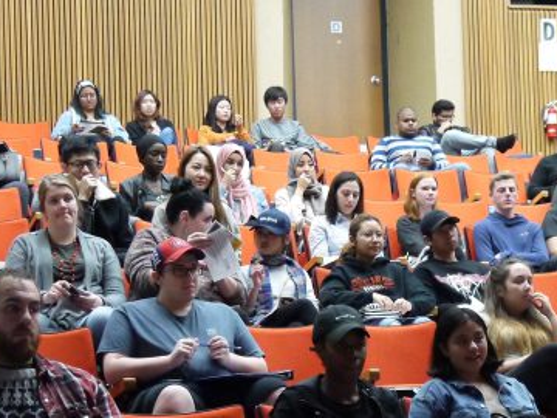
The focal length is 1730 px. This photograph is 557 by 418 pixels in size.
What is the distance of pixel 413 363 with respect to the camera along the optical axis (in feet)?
18.5

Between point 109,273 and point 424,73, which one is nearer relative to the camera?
point 109,273

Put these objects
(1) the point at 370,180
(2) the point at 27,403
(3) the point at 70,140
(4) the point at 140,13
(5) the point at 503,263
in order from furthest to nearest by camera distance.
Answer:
(4) the point at 140,13 → (1) the point at 370,180 → (3) the point at 70,140 → (5) the point at 503,263 → (2) the point at 27,403

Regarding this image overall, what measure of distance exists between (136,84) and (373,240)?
20.0 feet

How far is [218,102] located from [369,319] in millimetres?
4931

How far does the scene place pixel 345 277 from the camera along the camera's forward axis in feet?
20.9

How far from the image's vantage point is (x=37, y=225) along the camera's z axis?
7067 mm

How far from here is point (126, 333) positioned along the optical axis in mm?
4947

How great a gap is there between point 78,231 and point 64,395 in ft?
7.47

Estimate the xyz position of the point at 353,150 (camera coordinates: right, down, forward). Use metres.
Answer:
(0.51, -0.39, 11.72)

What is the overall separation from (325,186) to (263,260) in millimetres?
2722

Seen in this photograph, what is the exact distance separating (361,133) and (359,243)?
6.81 m

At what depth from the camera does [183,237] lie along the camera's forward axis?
5946mm

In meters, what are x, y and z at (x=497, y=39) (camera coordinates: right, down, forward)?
(1.62, -1.25, 12.75)

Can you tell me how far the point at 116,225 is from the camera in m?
6.81

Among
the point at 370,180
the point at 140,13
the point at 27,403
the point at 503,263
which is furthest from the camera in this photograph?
the point at 140,13

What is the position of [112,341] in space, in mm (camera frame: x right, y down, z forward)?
(-468, 373, 4934)

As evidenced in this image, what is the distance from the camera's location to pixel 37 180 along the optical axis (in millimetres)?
8222

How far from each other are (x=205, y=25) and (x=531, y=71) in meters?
2.46

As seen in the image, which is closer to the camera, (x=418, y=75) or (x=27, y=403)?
(x=27, y=403)

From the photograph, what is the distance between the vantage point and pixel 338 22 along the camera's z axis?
1309cm

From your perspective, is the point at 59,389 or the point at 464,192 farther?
the point at 464,192

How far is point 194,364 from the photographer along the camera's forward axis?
194 inches
